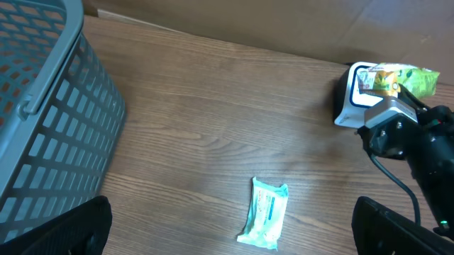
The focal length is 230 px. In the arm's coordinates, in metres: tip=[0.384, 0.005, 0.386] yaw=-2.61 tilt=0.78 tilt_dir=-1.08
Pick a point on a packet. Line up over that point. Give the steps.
Packet: pixel (260, 236)
Going straight down, the gripper lands at: (219, 206)
Error right in the image ≈ 0.078 m
Error up in the image ≈ -0.054 m
Image right, in the arm's axes = (cos(yaw), sin(yaw)) = (cos(-2.61), sin(-2.61)) = (-0.862, -0.507)
Image up, in the arm's axes = (-sin(yaw), cos(yaw)) = (0.507, -0.862)
Move = error right × image right + error up × image up = 0.078 × (-0.862, -0.507) + (-0.054) × (0.507, -0.862) = (-0.095, 0.007) m
New position = tip + move = (0.384, 0.005) + (-0.095, 0.007) = (0.289, 0.012) m
Length of the move = √((-0.095)² + 0.007²) = 0.095 m
Already lined up (within 0.02 m)? 0.095 ≥ 0.02, so no
